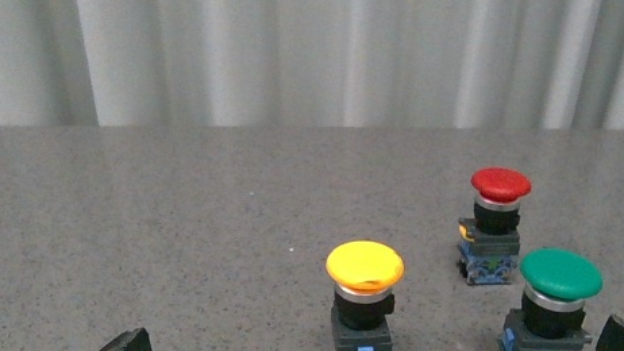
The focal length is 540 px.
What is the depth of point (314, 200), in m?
0.488
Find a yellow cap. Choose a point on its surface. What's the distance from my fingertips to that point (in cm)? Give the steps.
Where the fingertips would meet: at (362, 341), depth ~ 10.2 cm
Yellow cap: at (362, 266), depth ~ 26.9 cm
Ahead = object depth - fingertip depth = 26.9 - 10.2 = 16.7 cm
Right of the fingertips ~ 1.4 cm
Down from the fingertips ~ -0.2 cm
Distance = sqrt(ahead**2 + right**2 + down**2) = sqrt(16.7**2 + 1.4**2 + (-0.2)**2) = 16.8 cm
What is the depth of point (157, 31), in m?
0.625
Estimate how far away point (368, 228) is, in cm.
44.4
